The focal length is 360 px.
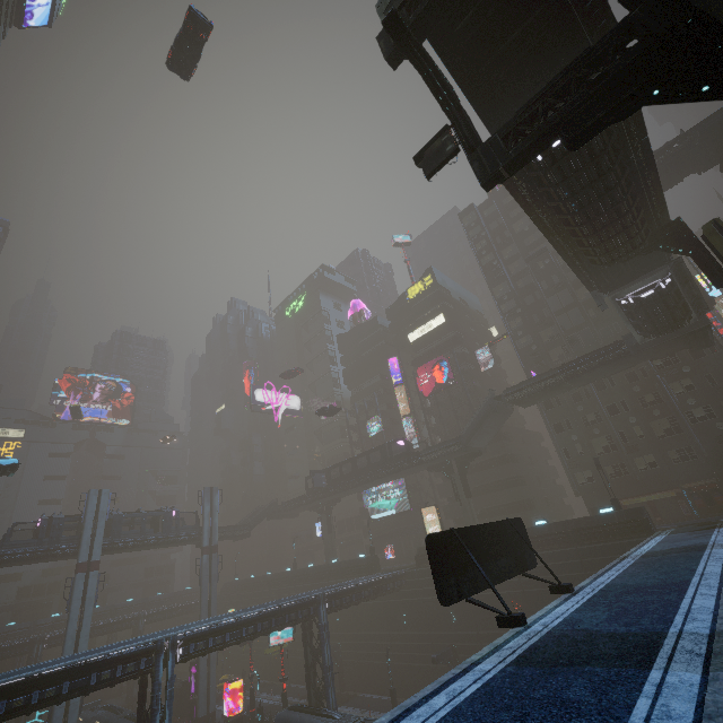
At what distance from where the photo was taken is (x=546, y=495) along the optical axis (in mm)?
50875

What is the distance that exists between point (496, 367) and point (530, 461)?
17363mm

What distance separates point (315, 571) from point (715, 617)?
2147 inches

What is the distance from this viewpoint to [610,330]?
43281mm

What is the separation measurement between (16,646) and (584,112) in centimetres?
8471

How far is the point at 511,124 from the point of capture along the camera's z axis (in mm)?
11812

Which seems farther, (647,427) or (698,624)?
(647,427)

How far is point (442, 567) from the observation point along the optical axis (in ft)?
38.2

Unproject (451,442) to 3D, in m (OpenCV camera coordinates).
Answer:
(10.68, 9.60, 42.97)

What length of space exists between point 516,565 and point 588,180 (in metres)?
17.4

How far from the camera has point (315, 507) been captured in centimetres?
6172

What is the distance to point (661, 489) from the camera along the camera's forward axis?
3688 cm

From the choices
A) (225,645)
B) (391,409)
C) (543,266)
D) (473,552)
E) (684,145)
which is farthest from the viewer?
(391,409)

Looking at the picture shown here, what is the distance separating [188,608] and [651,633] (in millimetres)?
82234

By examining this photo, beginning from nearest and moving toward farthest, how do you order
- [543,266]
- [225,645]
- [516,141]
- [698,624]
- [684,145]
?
[698,624] < [516,141] < [225,645] < [684,145] < [543,266]

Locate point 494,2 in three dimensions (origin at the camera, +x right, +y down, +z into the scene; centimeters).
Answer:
(493, -1332, 1343)

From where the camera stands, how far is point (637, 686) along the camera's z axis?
6004 millimetres

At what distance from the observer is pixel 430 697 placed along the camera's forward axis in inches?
283

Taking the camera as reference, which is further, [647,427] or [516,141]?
[647,427]

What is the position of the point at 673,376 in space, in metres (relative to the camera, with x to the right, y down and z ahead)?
(31.94, 1.56, 36.97)

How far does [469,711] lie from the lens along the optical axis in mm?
6277

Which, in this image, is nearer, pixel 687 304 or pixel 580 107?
pixel 580 107

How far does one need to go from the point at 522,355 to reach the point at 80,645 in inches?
2387
